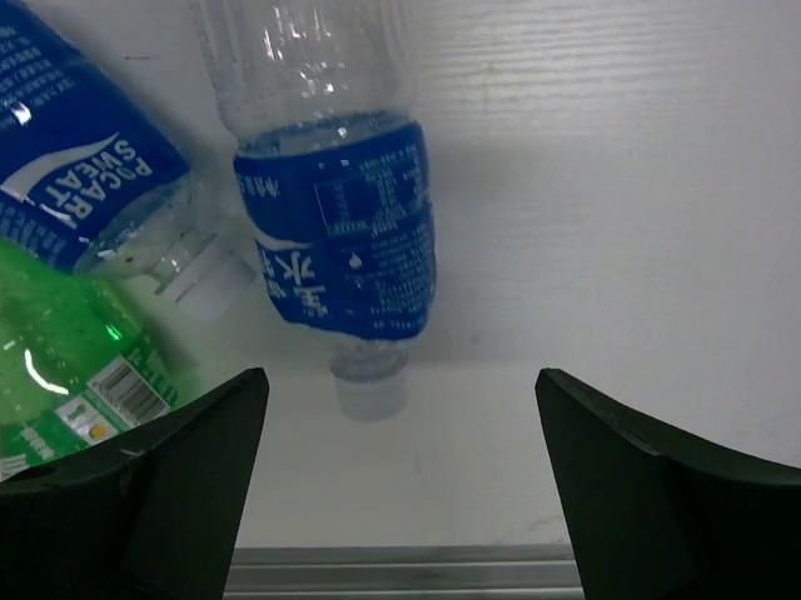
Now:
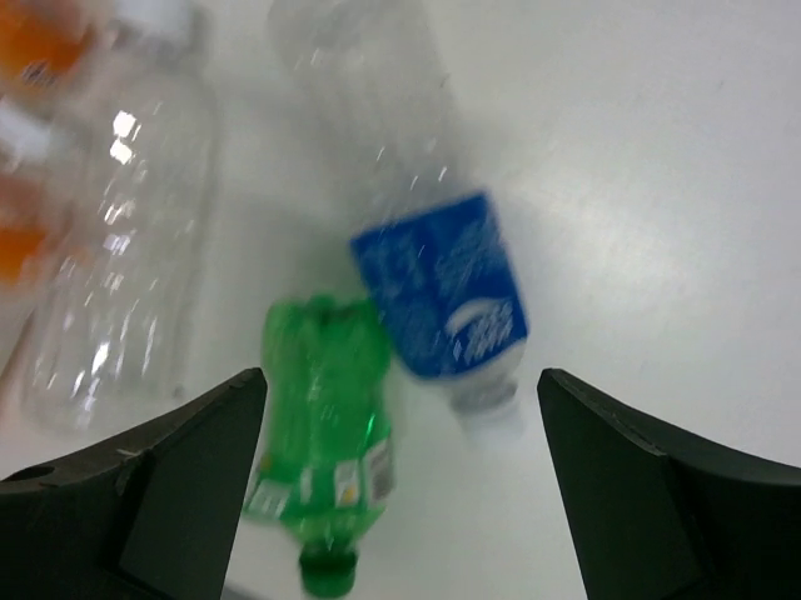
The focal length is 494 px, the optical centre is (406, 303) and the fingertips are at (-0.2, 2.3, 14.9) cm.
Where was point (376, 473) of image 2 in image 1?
[119, 397]
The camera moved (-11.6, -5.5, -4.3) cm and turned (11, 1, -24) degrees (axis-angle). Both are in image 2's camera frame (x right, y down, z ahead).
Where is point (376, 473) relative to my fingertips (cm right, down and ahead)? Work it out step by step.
In image 1: (119, 397)
Lens distortion: small
Corrected for the turn = (119, 397) rotated by (-11, -1, 24) degrees = (64, 363)
Disparity in x = 64 − 376 = -312 px
Pixels from centre = 64 − 406 = -342 px
Depth = (focal length × move right − pixels from centre × move ahead) ÷ disparity = (494 × (-11.6) − (-342) × (-4.3)) ÷ (-312) = (-5730.4 − 1470.6) ÷ (-312) = -7201 ÷ (-312) = 23.1 cm
Right of the camera = (x − centre x) × depth ÷ focal length = (376 − 406) × 23.1 ÷ 494 = -1.4 cm
Down from the camera = (y − centre y) × depth ÷ focal length = (473 − 303) × 23.1 ÷ 494 = 7.9 cm
From the fingertips = (right, down, depth) − fingertips = (-1.4, 7.9, 23.1) − (-0.2, 2.3, 14.9) = (-1.2, 5.6, 8.2) cm
Between the fingers? no
